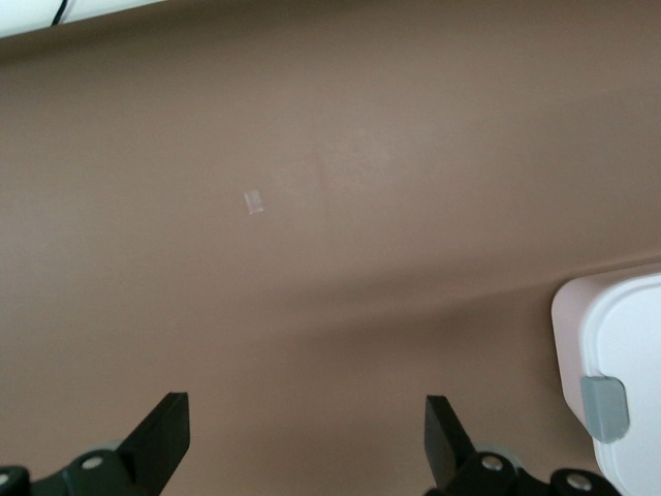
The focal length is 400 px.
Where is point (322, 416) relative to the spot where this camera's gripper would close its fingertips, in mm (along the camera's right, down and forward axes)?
(-5, 172, 405)

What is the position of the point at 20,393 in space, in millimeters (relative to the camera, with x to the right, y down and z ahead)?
(-480, 215, 608)

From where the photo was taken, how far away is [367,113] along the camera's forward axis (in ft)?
1.69

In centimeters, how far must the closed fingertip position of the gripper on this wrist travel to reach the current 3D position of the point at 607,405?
35.9

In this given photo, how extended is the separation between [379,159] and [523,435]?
42.4 cm

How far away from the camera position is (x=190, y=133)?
537 millimetres

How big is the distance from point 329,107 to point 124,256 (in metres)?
0.35

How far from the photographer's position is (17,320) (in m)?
0.59

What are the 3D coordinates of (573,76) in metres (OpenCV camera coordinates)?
(0.295, -0.215, 0.487)

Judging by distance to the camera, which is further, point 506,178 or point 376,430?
point 376,430

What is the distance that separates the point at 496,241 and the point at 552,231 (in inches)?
2.78

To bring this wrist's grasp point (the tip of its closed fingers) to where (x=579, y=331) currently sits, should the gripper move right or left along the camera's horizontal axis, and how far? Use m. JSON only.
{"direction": "right", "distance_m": 0.259}

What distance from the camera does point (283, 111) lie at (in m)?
0.52

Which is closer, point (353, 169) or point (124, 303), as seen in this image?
point (353, 169)

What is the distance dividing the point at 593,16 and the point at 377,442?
24.20 inches

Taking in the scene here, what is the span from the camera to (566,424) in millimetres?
540

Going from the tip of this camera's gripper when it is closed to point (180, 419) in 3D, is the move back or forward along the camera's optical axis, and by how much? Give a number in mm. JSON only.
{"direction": "back", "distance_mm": 20}

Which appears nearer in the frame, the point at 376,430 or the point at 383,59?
the point at 383,59

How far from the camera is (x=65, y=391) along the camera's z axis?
0.60 meters

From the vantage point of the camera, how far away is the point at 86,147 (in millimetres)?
552

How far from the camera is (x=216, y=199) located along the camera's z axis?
54.5 centimetres

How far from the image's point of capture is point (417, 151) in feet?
1.69

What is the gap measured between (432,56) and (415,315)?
334 mm

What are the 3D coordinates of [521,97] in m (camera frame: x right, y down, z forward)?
(0.233, -0.193, 0.495)

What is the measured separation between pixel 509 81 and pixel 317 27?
25.1 cm
